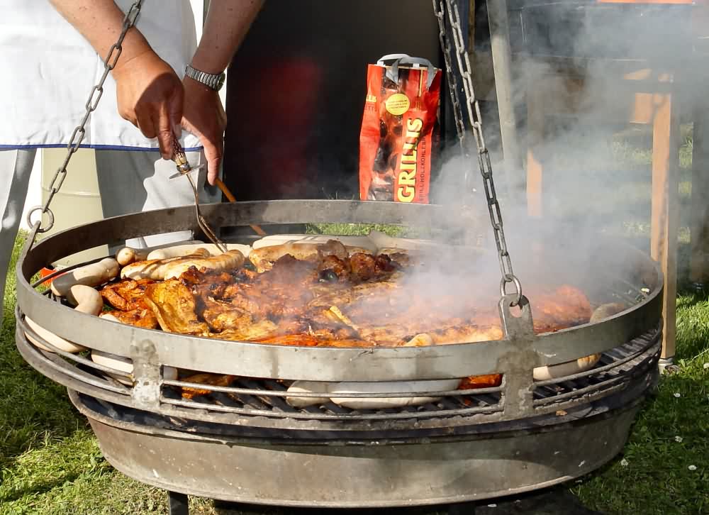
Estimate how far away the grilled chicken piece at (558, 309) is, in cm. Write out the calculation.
Edges: (532, 317), (590, 302)
Real span: about 19.8 cm
Apparent span = sqrt((590 - 532)^2 + (317 - 302)^2) = 60 px
Focal length: about 740 px
Distance from the camera = focal length * real span / apparent span = 740 * 19.8 / 60 = 244.2 cm
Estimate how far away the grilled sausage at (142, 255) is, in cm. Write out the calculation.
Edges: (118, 263), (199, 242)
Real span: about 34.5 cm
Apparent span = sqrt((199 - 118)^2 + (263 - 242)^2) = 84 px
Distance from the camera = focal length * real span / apparent span = 740 * 34.5 / 84 = 303.9 cm
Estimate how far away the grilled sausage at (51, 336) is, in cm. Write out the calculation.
Edges: (24, 318), (83, 350)
Real span: about 20.2 cm
Apparent span = sqrt((83 - 24)^2 + (350 - 318)^2) = 67 px
Distance from the camera = focal length * real span / apparent span = 740 * 20.2 / 67 = 223.1 cm
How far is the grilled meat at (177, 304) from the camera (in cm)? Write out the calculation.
Edges: (159, 281), (190, 335)
Real span: about 20.0 cm
Apparent span = sqrt((190 - 159)^2 + (335 - 281)^2) = 62 px
Distance from the camera = focal length * real span / apparent span = 740 * 20.0 / 62 = 238.7 cm
